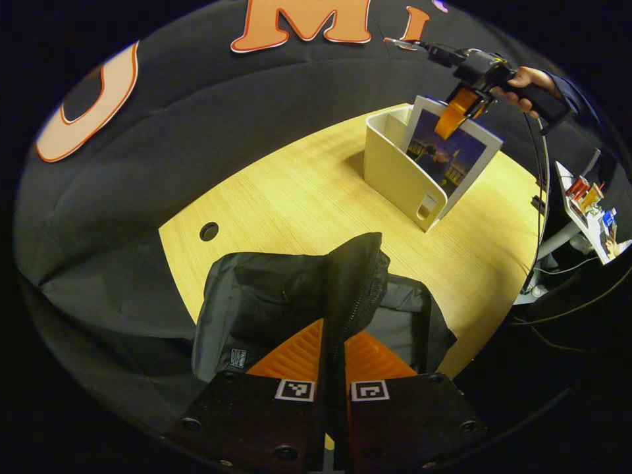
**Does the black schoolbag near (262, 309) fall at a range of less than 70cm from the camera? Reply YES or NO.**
YES

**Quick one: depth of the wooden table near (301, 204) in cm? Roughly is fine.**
50

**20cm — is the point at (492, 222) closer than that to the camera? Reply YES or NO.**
NO

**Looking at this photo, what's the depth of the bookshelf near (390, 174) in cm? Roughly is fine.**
41

